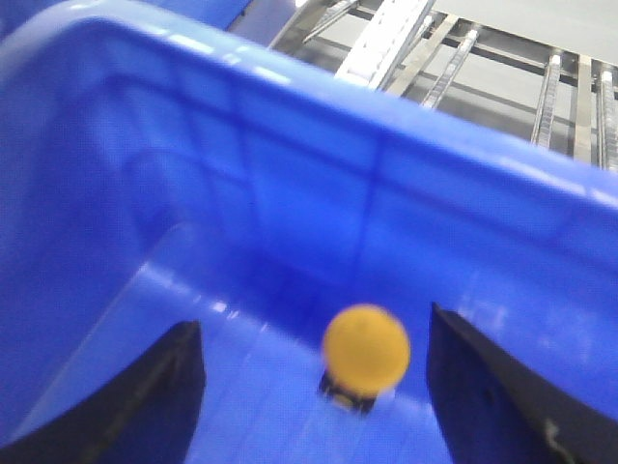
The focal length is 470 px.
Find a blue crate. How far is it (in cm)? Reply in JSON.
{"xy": [191, 174], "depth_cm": 26.6}
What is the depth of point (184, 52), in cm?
18.9
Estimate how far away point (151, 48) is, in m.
0.196
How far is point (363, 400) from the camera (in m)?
0.241
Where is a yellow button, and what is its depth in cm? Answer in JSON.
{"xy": [365, 343], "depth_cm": 21.1}
